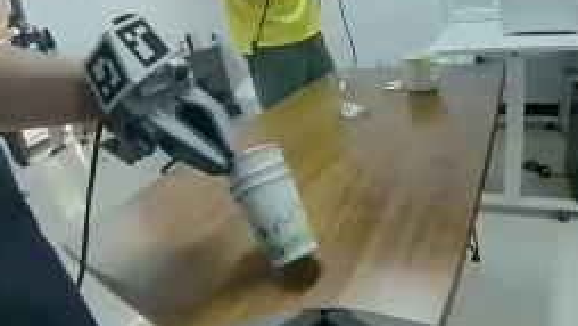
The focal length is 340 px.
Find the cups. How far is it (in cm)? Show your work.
Position in the image: (274, 206)
Edges: (248, 151), (294, 263)
Span in the image = sqrt((294 - 248)^2 + (263 - 151)^2) = 121 px
True span ≈ 12.9 cm
Distance = focal length * true span / span in the image = 340 * 12.9 / 121 = 36.2 cm
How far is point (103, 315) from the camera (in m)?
1.291
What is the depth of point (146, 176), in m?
2.528
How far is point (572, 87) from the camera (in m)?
1.373
